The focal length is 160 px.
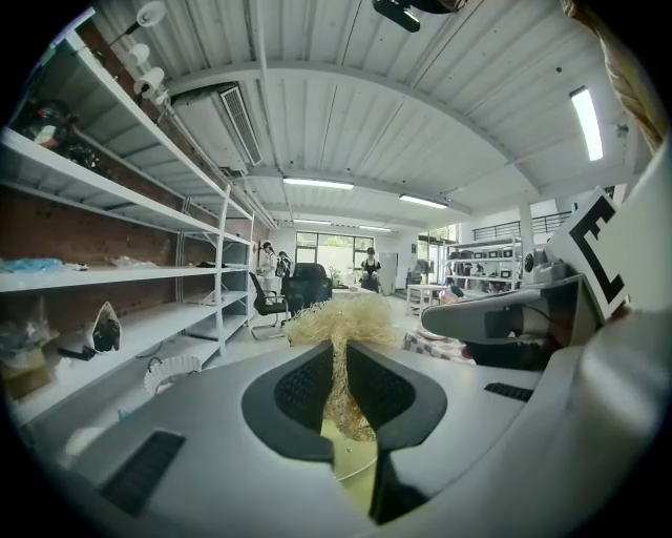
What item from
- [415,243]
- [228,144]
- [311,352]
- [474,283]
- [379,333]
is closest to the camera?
[311,352]

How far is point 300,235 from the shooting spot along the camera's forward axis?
501.5 centimetres

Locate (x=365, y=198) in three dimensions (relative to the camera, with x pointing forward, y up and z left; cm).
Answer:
(384.1, 169.5, -74.6)

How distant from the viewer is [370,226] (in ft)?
16.366

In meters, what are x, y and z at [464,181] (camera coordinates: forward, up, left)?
(2.461, 1.673, -2.565)

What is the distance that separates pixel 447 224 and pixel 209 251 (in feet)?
19.991

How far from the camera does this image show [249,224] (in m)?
2.616

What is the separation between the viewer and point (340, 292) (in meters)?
2.075

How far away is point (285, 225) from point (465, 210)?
17.822ft

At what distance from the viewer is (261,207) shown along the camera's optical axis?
3.743 meters

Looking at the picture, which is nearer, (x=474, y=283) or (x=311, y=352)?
(x=311, y=352)

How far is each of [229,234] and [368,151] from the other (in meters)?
2.365

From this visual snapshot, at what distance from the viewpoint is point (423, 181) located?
2775 mm

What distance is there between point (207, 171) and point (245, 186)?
2.850 ft

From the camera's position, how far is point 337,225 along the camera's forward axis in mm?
5035

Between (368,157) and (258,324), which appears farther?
(258,324)

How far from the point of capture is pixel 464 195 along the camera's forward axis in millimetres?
2982

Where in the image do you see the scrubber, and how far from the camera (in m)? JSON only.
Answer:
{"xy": [340, 319], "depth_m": 0.111}
